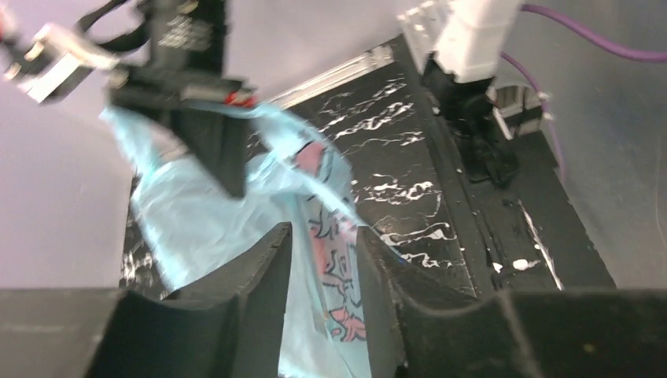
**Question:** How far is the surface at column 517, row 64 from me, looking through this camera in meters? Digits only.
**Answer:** 0.543

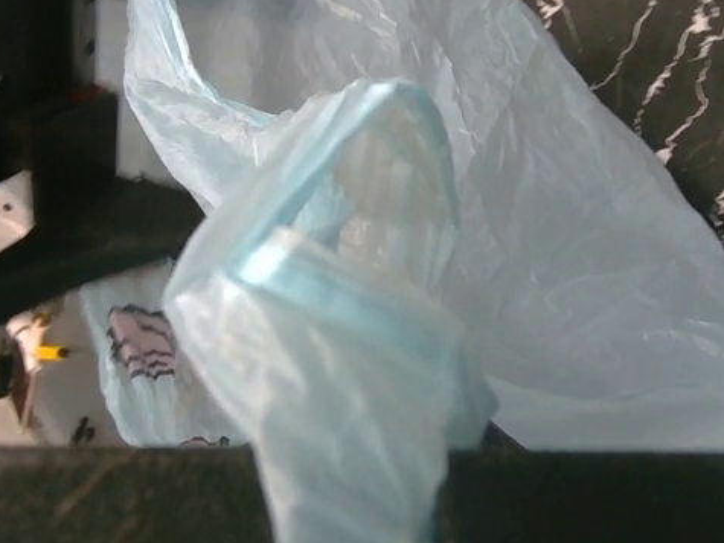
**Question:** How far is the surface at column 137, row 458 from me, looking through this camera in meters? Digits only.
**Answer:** 0.035

